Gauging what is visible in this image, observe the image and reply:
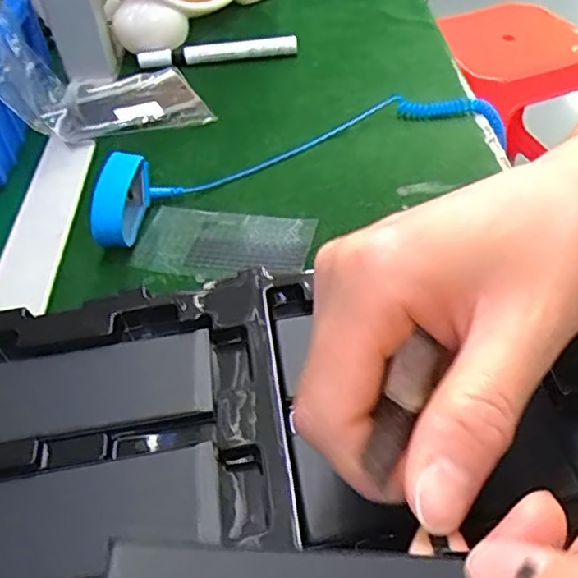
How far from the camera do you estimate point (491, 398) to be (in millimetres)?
148

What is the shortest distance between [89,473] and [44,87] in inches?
13.57

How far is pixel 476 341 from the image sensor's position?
0.519ft

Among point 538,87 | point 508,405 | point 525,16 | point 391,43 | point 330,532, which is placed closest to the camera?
point 508,405

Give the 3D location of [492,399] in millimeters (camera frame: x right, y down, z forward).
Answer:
(48, 26, 148)

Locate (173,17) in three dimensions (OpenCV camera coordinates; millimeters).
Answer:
(-106, -249, 569)

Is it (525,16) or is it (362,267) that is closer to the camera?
(362,267)

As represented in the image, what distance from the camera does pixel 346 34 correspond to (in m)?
0.578

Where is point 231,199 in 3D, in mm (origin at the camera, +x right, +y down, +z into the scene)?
(-39, -62, 429)

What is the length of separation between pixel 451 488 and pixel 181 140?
38.9cm

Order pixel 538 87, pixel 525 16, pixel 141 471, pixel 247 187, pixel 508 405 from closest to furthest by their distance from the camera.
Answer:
pixel 508 405 < pixel 141 471 < pixel 247 187 < pixel 538 87 < pixel 525 16

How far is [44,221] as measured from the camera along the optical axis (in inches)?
16.30

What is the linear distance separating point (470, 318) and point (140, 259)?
0.258m

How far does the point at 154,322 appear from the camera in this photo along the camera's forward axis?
0.930 ft

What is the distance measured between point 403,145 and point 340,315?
0.314 metres

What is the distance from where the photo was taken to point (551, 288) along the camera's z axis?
0.161 meters

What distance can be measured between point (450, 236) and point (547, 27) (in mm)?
1286

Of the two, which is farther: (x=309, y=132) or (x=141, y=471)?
(x=309, y=132)

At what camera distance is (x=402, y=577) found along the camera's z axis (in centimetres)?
12.6

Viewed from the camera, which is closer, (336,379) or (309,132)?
(336,379)

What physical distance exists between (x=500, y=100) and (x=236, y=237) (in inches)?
33.28

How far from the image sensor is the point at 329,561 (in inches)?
4.94

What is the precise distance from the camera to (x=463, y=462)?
0.143m
